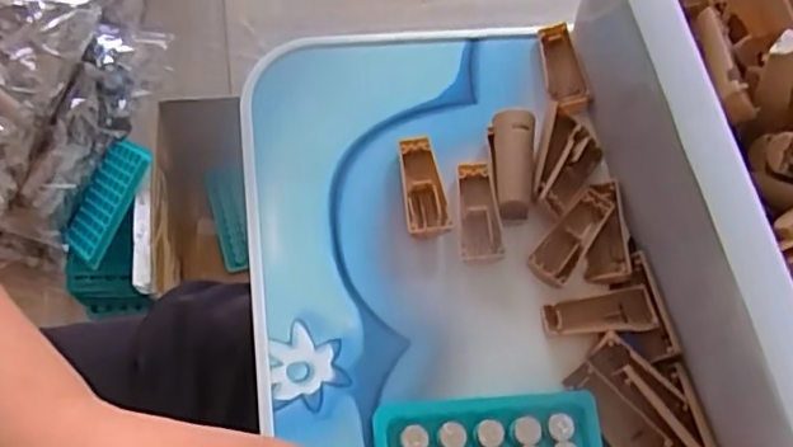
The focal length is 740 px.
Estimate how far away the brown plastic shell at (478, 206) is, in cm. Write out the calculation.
Endpoints: (479, 162), (482, 261)
Real size ≈ 4.7 cm
Size in pixels = √((482 − 479)² + (261 − 162)²) = 99 px
Distance from the camera = focal length × real size / size in pixels = 740 × 4.7 / 99 = 35.1 cm
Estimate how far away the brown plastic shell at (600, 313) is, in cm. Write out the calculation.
Endpoints: (543, 327), (653, 305)
Real size ≈ 5.1 cm
Size in pixels = √((653 − 543)² + (327 − 305)²) = 112 px
Distance from the camera = focal length × real size / size in pixels = 740 × 5.1 / 112 = 33.7 cm
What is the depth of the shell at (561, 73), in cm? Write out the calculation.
Endpoints: (546, 26), (575, 113)
Real size ≈ 4.8 cm
Size in pixels = √((575 − 546)² + (113 − 26)²) = 92 px
Distance from the camera = focal length × real size / size in pixels = 740 × 4.8 / 92 = 38.6 cm
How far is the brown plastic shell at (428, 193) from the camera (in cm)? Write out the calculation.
Endpoints: (412, 138), (431, 236)
Real size ≈ 4.8 cm
Size in pixels = √((431 − 412)² + (236 − 138)²) = 100 px
Distance from the camera = focal length × real size / size in pixels = 740 × 4.8 / 100 = 35.5 cm
